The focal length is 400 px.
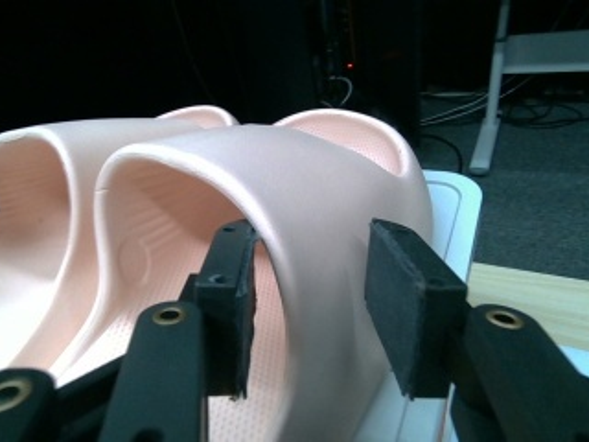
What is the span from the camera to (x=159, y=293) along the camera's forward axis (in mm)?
149

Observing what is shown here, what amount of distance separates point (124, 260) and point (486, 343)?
0.389 feet

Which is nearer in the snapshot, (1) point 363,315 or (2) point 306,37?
(1) point 363,315

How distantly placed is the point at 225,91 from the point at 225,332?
150.9 centimetres

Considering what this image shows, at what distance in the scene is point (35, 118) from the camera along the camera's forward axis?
1.045 metres

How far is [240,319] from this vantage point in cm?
7.2

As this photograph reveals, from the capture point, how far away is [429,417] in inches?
4.77

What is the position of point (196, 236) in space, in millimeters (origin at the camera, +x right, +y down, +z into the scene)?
(-43, 7, 173)

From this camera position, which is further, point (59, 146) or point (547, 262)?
point (547, 262)

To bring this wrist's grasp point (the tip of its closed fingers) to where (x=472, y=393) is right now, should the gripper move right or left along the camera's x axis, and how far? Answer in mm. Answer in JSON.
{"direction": "right", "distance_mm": 27}

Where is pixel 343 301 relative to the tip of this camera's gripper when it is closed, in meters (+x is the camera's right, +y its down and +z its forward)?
(0.009, 0.012, -0.019)

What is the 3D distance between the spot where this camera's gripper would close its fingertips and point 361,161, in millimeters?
45

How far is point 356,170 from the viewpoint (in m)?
0.130

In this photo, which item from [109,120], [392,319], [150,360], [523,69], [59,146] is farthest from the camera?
[523,69]

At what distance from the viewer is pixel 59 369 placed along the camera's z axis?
0.110 meters

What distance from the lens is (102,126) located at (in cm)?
17.1

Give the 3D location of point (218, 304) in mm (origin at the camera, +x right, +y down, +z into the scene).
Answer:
(-14, 15, 71)

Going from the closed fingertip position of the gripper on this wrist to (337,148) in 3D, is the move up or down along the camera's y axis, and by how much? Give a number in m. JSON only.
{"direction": "up", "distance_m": 0.032}

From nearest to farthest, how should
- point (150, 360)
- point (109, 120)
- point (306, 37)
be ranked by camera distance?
1. point (150, 360)
2. point (109, 120)
3. point (306, 37)

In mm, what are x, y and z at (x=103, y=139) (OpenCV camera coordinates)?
(-80, -34, 163)

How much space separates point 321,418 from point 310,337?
0.020m

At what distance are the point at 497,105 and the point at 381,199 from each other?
1875 millimetres

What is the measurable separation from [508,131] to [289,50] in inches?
41.09

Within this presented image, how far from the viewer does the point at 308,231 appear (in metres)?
0.089

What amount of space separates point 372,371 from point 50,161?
0.587ft

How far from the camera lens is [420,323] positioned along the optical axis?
0.241 ft

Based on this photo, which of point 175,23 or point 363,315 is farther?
point 175,23
